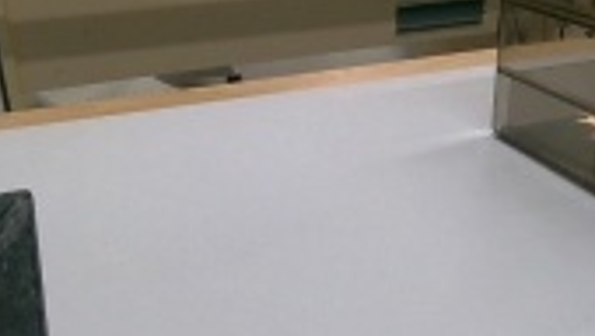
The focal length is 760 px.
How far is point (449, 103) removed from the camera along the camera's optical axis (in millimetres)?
427

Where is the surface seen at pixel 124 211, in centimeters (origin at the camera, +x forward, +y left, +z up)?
(31.7, 7.3, -1.8)

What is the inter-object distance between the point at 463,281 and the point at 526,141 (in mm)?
118

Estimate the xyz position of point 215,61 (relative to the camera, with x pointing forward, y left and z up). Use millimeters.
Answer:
(1484, 161, 207)

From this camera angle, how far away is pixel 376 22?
5.162ft

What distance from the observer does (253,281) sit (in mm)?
265

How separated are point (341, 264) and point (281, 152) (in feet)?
0.357

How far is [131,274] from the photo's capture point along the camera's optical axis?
0.272 meters

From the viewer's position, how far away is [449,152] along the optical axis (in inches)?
14.38

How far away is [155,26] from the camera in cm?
141.7

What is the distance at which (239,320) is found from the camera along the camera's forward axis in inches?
9.63

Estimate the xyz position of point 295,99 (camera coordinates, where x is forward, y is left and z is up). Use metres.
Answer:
(0.440, 0.001, 0.039)

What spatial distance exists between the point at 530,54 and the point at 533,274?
0.391ft

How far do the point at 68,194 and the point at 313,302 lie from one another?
13.9cm

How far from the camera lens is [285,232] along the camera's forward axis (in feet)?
0.976

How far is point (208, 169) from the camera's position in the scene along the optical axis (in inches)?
13.93

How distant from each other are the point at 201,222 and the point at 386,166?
0.095 m

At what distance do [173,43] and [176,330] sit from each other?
1.251m
